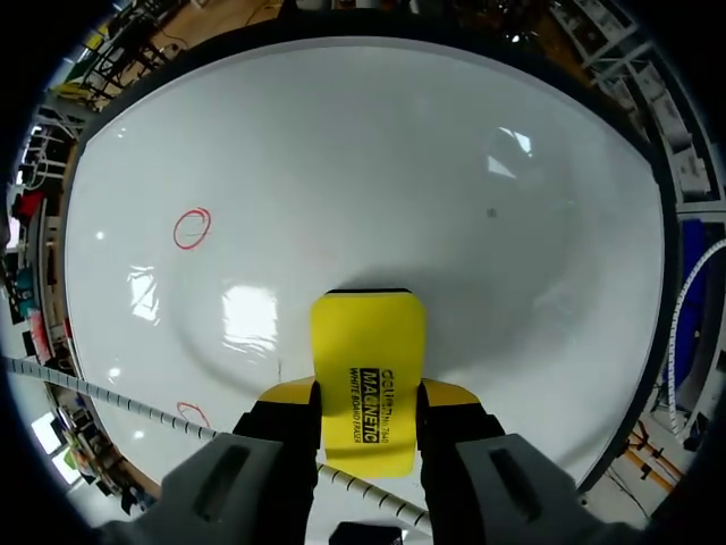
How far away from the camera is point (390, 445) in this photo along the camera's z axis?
91 mm

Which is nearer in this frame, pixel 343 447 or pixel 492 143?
pixel 343 447

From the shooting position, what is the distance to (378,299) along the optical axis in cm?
9.1

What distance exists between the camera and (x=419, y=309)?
9.0 centimetres

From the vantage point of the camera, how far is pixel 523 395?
0.435 ft

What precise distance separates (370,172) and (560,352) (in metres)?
0.18

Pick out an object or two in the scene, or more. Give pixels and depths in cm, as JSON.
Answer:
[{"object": "eraser", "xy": [368, 380], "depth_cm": 9.0}, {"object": "whiteboard", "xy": [488, 147], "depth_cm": 11.8}]

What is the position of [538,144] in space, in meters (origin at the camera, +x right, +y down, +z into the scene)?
(0.118, -0.093, 0.117)

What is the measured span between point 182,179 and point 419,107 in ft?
0.56

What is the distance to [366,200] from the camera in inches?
4.85

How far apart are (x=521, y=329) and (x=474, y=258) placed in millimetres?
58

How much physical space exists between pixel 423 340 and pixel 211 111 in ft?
0.68

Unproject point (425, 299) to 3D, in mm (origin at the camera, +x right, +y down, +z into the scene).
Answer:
(31, 11, 127)

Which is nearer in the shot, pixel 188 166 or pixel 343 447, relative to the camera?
pixel 343 447

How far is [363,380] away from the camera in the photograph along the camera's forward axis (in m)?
0.09

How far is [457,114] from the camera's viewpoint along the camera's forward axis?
117mm

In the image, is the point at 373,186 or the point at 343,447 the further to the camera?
the point at 373,186

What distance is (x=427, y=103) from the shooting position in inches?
4.58
